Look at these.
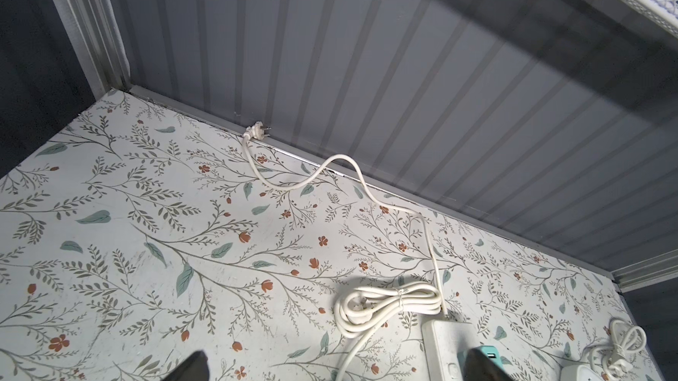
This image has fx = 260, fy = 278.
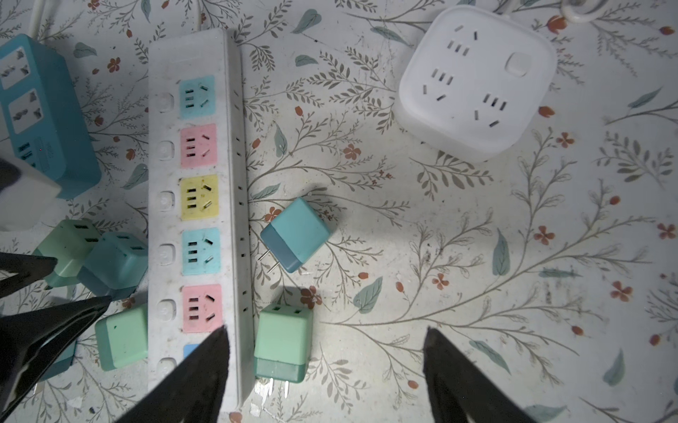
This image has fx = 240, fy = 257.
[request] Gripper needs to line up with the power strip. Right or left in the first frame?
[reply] Right.
